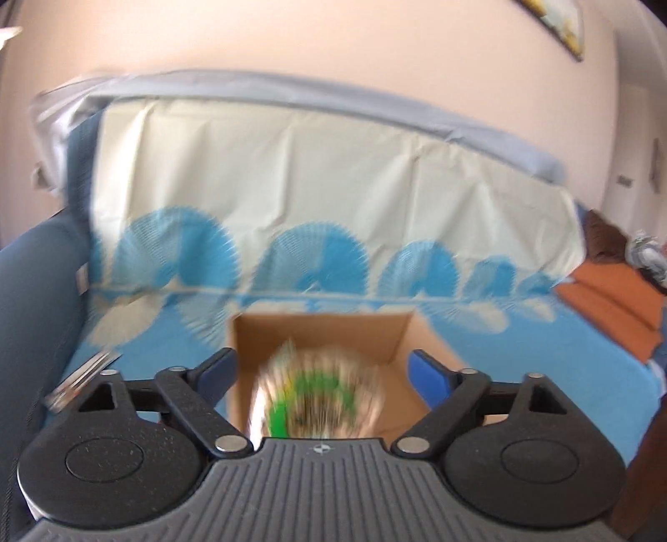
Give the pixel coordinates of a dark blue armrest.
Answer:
[33,312]

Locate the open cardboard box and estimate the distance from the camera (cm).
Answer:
[317,333], 42.8 cm

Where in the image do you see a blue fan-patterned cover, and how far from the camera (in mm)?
(292, 200), 616 mm

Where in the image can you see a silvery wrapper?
(84, 375)

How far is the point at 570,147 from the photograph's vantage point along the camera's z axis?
3.368ft

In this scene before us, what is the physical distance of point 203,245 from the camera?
566 mm

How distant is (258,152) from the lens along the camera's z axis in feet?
1.881

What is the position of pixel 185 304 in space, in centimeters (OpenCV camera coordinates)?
(-26.3, 4.9, 55.0)

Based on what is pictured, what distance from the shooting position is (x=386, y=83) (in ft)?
2.416

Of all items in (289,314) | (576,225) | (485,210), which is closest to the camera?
(289,314)

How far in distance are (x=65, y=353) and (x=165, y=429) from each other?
492 mm

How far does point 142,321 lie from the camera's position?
0.481m

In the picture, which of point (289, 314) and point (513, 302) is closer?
point (289, 314)

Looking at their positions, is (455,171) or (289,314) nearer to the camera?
(289,314)

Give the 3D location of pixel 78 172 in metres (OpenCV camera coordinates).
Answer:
(-0.488, -0.211, 0.444)

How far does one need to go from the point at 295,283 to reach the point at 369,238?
201 mm

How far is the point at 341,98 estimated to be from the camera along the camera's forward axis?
628 millimetres

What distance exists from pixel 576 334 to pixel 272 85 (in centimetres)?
113.1

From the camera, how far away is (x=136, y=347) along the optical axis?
0.441 m

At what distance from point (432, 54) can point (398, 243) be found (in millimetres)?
629

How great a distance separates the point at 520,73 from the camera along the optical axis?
0.826 m

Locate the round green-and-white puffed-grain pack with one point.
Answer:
(317, 396)
